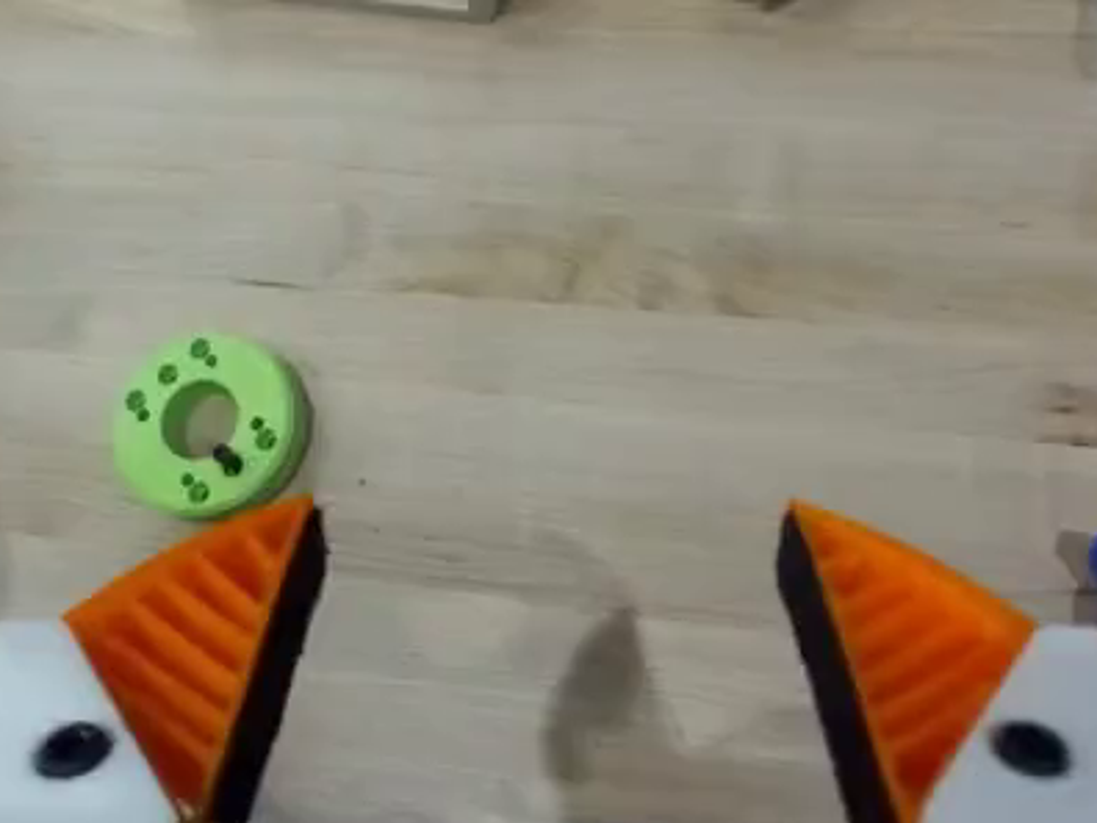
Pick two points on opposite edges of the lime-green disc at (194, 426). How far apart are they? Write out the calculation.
Physical size ≈ 9.1 cm
Endpoints: (114, 426), (308, 426)
Apparent size = 308 − 114 = 194 px
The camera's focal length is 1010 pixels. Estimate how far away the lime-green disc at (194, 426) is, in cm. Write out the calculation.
Distance from the camera = focal length × physical size / apparent size = 1010 × 9.1 / 194 = 47.4 cm
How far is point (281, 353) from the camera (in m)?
0.483
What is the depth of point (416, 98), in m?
0.504
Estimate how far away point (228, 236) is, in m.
0.503
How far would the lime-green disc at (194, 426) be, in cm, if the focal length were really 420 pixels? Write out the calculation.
Distance from the camera = focal length × physical size / apparent size = 420 × 9.1 / 194 = 19.7 cm
